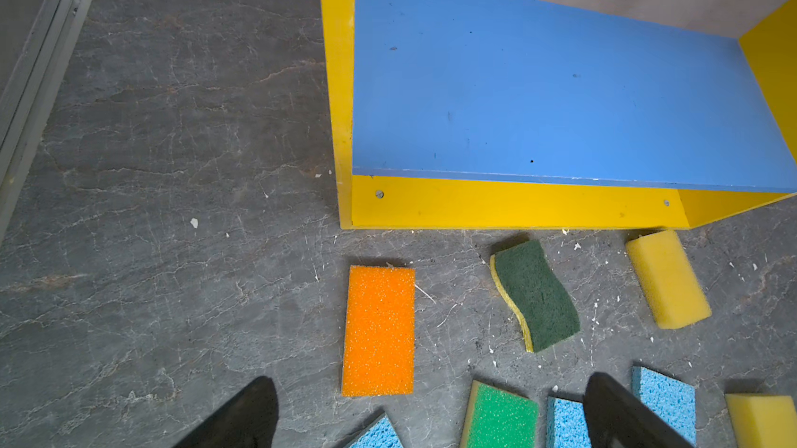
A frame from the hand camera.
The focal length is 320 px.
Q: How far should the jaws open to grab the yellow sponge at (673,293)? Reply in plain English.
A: Probably around 69 mm.
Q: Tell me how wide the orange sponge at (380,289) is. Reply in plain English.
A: About 67 mm across.
